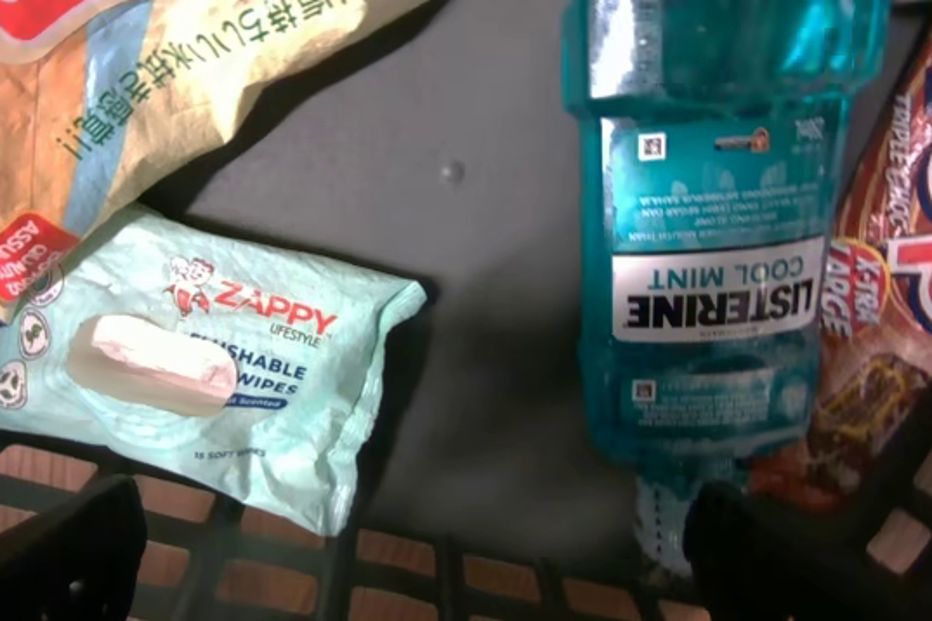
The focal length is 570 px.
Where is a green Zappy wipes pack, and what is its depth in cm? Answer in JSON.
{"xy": [297, 311], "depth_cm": 15.0}
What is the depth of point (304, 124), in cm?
16.0
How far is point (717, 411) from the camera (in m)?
0.131
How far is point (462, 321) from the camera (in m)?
0.177
